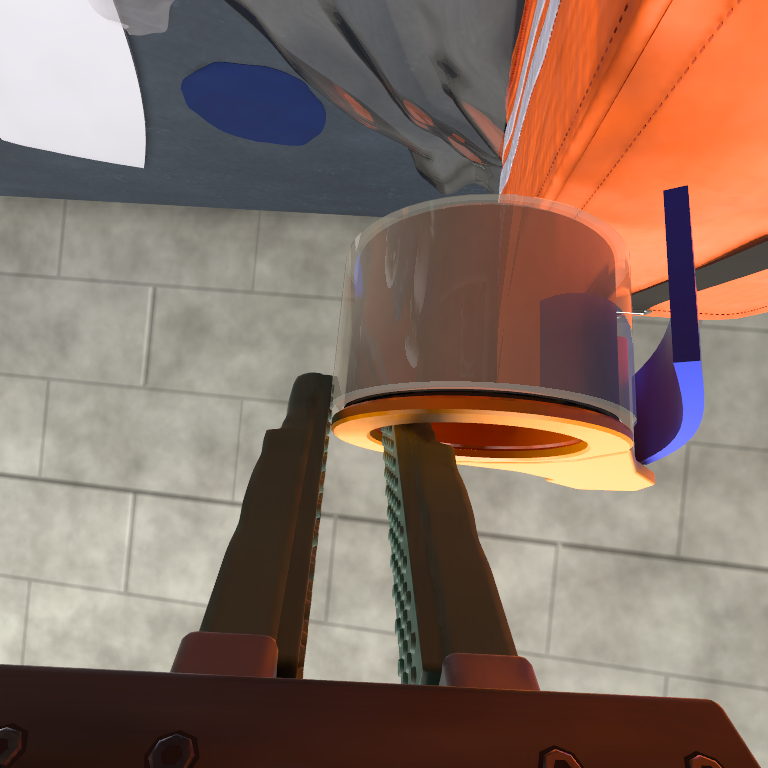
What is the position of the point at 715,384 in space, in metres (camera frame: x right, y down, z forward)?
(0.567, 0.001, 0.927)

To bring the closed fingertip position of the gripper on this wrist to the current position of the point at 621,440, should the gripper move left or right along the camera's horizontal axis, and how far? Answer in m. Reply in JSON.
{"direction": "right", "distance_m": 0.066}

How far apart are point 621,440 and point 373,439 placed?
0.228ft

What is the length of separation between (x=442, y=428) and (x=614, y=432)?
0.070 metres

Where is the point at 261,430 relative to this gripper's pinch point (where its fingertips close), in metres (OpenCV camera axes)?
(-0.223, 0.082, 0.854)

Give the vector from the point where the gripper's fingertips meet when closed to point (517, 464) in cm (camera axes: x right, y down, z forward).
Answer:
(5.3, 2.2, 1.6)

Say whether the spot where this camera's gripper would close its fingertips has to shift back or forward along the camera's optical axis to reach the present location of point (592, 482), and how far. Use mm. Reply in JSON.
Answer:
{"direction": "forward", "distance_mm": 48}

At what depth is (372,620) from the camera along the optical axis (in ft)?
3.256

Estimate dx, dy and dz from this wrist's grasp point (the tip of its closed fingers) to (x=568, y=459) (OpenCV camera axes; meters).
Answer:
(0.065, 0.018, 0.000)

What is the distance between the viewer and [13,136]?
0.748m

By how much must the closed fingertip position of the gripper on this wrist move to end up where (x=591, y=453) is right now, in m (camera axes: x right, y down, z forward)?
(0.067, 0.014, -0.014)

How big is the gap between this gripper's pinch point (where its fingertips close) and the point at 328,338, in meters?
0.851

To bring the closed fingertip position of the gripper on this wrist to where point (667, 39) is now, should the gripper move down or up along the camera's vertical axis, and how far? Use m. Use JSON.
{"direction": "up", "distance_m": 0.091}

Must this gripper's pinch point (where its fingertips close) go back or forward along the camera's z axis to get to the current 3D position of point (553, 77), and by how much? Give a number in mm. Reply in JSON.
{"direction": "forward", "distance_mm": 77}

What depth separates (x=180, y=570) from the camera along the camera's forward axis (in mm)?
1038

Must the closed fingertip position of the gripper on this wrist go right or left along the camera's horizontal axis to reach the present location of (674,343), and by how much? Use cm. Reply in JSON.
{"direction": "right", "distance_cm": 5.8}

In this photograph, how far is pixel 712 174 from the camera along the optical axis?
0.204 m

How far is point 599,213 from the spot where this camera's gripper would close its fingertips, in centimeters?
16.7

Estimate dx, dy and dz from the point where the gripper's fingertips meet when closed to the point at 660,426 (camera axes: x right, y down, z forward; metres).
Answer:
(0.097, 0.008, 0.006)

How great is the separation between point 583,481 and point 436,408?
122 mm
